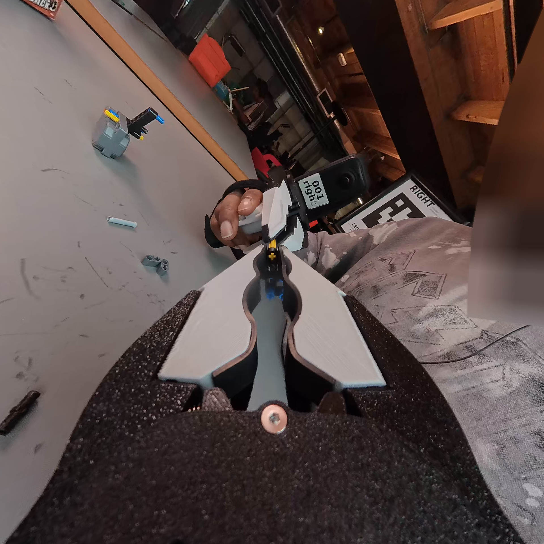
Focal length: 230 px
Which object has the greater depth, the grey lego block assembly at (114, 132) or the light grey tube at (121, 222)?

grey lego block assembly

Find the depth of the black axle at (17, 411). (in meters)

0.096

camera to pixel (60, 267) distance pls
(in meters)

0.148

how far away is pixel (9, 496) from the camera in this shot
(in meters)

0.086

